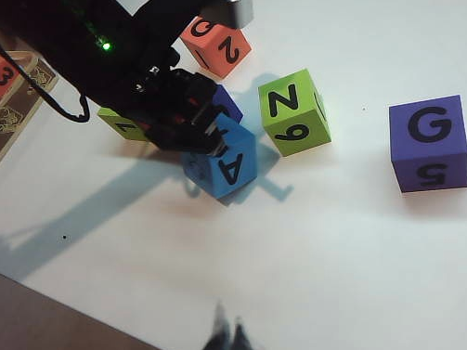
Tip to tip, the purple end block at (428,138) measures about 69 mm.
In the real scene, the purple end block at (428,138) and the orange block at (218,47) are separated by 274 mm, point to point.
Of the two, the orange block at (218,47) and the purple end block at (428,138), the farther is the orange block.
The estimated depth of the blue block at (220,175) from the camera is 368 mm.
